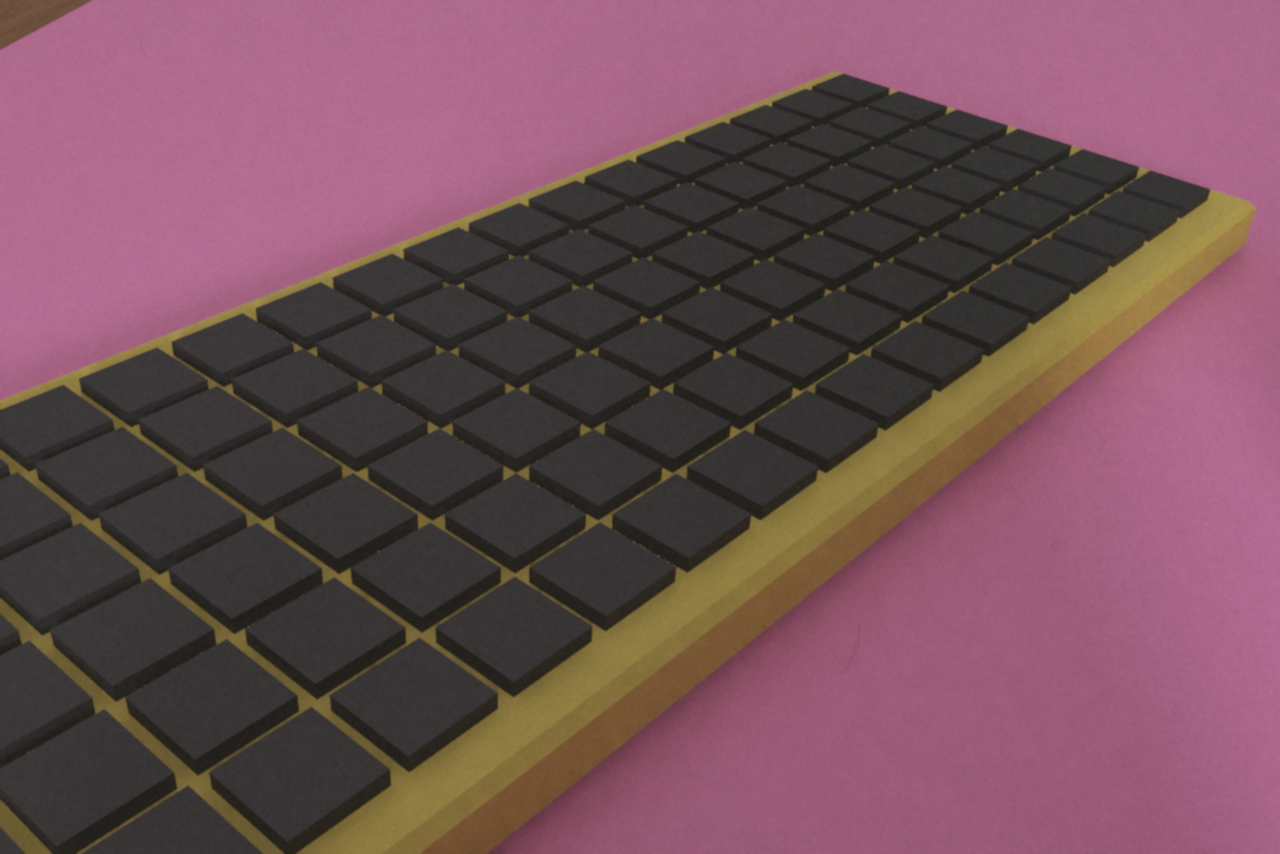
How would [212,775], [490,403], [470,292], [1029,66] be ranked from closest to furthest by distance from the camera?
[212,775] → [490,403] → [470,292] → [1029,66]

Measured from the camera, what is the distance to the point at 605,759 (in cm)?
20.4

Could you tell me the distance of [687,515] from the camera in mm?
226

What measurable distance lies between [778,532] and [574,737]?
0.055 meters

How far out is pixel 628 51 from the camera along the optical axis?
18.39 inches

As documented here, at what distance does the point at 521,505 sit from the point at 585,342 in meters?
0.055

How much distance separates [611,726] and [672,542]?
0.033 m

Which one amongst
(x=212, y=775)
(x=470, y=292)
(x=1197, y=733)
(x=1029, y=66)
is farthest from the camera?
(x=1029, y=66)

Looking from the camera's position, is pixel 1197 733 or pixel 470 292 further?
pixel 470 292

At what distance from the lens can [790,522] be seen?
231 millimetres

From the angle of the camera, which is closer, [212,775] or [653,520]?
[212,775]

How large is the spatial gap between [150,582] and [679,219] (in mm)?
158

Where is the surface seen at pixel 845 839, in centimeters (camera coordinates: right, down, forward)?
(2.9, 5.7, 19.4)

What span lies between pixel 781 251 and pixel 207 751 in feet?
0.575

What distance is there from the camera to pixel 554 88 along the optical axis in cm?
43.4

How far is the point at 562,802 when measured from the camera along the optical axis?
197 millimetres

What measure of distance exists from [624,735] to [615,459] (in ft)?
0.173

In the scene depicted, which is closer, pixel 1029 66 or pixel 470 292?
pixel 470 292

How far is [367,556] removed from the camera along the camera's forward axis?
0.217 metres

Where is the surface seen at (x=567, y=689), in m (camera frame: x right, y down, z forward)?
(-0.010, 0.037, 0.196)

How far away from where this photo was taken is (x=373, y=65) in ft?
1.455

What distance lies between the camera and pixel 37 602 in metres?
0.201

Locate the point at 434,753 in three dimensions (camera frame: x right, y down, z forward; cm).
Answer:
(-2.7, 4.3, 18.4)
